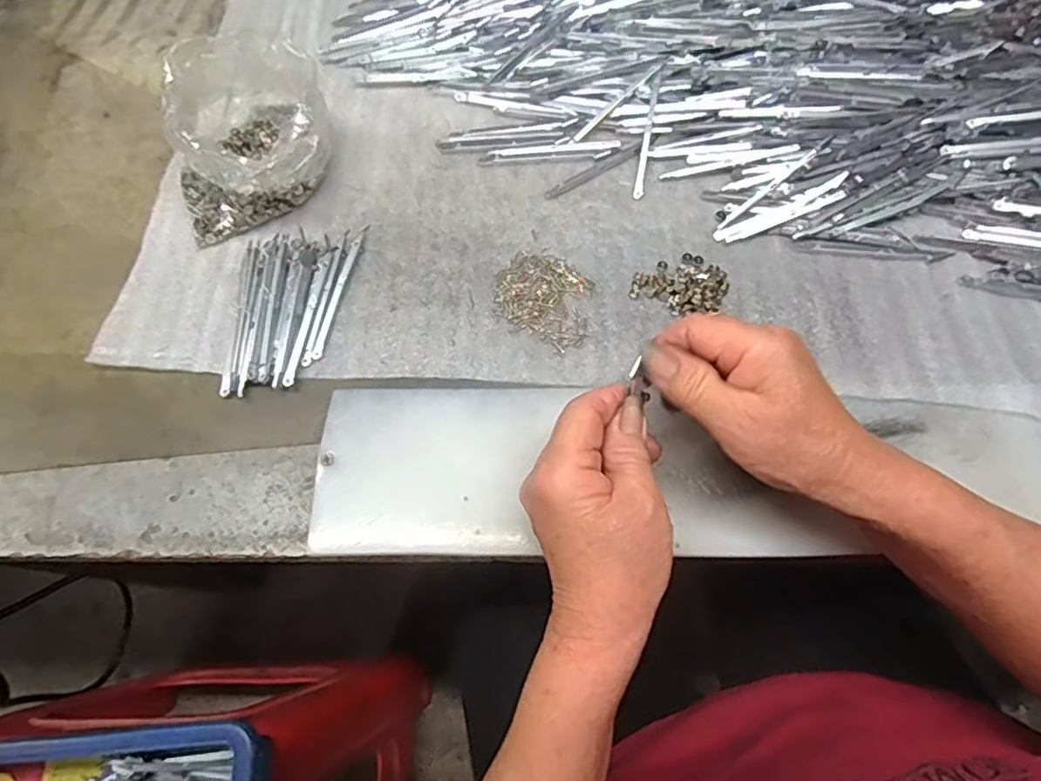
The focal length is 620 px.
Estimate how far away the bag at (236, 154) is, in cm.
39.6
